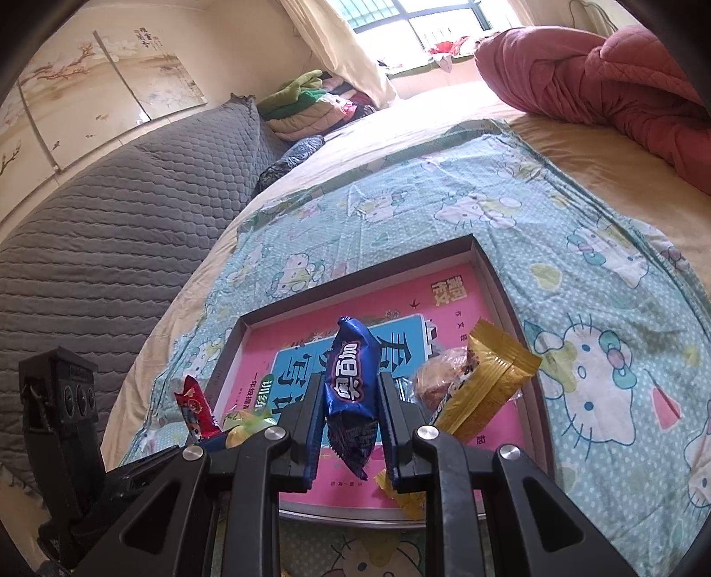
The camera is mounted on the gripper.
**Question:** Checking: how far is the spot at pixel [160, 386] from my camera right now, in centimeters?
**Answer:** 36.0 centimeters.

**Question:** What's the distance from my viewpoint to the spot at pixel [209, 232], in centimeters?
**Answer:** 86.3 centimeters.

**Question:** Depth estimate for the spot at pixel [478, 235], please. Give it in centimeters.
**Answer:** 27.5 centimeters.

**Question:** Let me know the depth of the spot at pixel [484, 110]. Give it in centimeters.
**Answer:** 58.2 centimeters.

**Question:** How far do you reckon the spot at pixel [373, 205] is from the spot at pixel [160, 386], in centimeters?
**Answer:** 47.6 centimeters.

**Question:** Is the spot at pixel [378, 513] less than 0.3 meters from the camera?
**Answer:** Yes.

